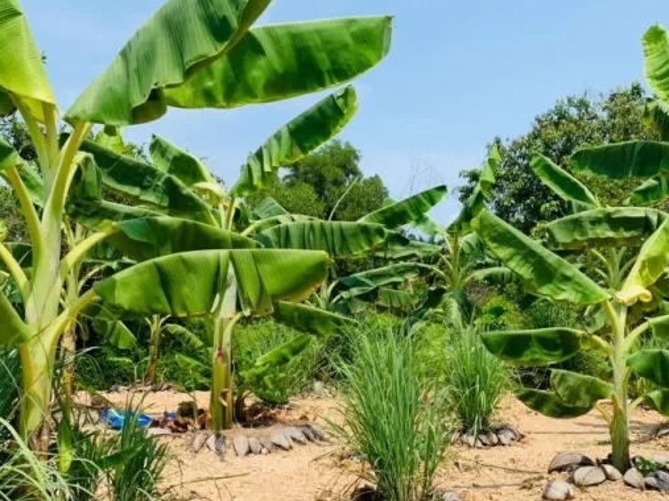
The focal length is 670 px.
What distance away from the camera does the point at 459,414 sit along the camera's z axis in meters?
8.01

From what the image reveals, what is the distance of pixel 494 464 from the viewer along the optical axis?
6887mm

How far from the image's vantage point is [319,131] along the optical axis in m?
6.60

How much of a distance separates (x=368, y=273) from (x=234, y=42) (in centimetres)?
911

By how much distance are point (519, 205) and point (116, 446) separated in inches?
683

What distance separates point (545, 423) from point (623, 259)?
19.0ft

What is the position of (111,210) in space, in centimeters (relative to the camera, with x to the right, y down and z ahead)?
(-156, -28, 460)

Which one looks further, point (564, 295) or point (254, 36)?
point (564, 295)

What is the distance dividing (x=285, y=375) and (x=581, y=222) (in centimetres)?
464

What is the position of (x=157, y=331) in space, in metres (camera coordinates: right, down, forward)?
(-2.91, 1.33, 10.91)

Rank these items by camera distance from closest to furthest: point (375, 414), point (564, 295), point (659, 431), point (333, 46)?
point (333, 46)
point (375, 414)
point (564, 295)
point (659, 431)

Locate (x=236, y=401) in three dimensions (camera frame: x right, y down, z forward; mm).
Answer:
(-1280, 1972, 8717)

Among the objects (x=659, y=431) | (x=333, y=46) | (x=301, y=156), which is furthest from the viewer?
(x=659, y=431)

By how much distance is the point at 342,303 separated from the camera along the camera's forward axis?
1210cm

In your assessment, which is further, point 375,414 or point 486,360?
point 486,360

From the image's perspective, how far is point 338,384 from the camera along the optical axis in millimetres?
6191

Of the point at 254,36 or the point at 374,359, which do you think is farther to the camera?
the point at 374,359

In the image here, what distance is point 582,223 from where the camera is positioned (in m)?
7.63

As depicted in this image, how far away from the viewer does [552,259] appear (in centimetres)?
582

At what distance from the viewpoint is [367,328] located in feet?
23.0

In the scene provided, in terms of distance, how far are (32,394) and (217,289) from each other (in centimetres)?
107

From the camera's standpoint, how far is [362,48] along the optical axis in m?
4.02

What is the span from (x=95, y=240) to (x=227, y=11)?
1.48 metres
